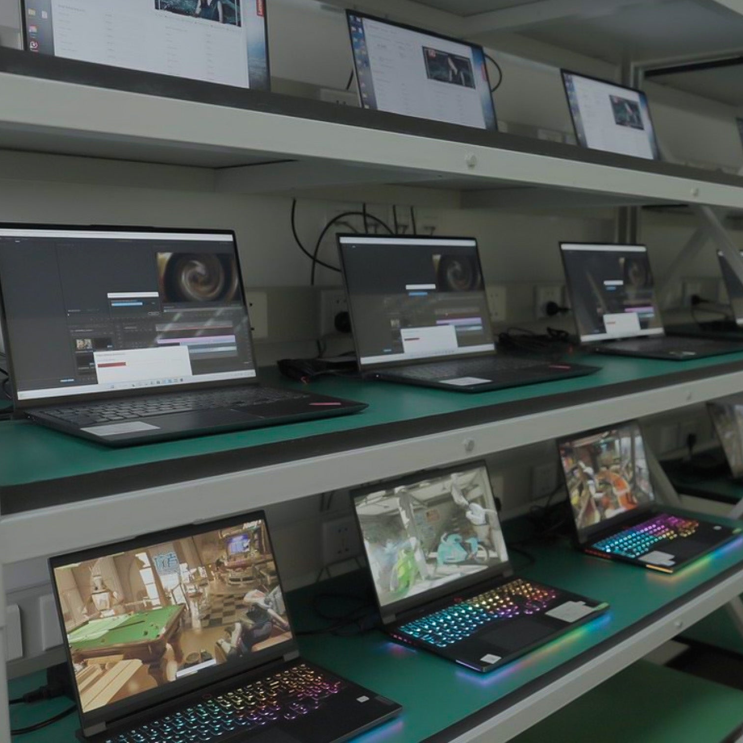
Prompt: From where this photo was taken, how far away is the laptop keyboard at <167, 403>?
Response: 5.3 feet

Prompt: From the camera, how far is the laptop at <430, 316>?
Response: 6.8 feet

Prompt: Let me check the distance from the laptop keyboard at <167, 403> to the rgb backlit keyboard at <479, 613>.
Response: 2.1 feet

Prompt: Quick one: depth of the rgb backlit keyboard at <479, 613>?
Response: 6.4 feet

